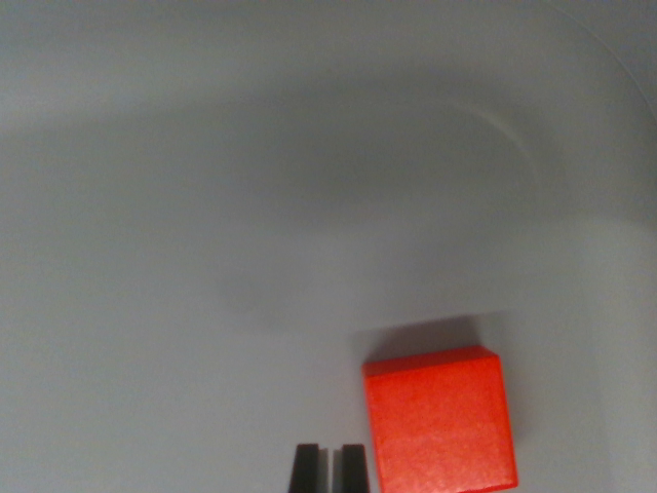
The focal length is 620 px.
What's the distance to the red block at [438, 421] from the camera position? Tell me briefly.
Measured from the camera, the red block at [438, 421] is 20 cm away.

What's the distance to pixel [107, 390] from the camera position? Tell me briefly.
Measured from the camera, pixel [107, 390] is 22 cm away.

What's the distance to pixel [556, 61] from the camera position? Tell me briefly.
Measured from the camera, pixel [556, 61] is 22 cm away.

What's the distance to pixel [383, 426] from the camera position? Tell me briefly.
Measured from the camera, pixel [383, 426] is 20 cm away.

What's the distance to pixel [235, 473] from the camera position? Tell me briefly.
Measured from the camera, pixel [235, 473] is 22 cm away.

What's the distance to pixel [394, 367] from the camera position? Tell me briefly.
Measured from the camera, pixel [394, 367] is 21 cm away.

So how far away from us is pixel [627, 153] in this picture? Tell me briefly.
The distance between the lens and pixel [627, 153] is 22 cm.

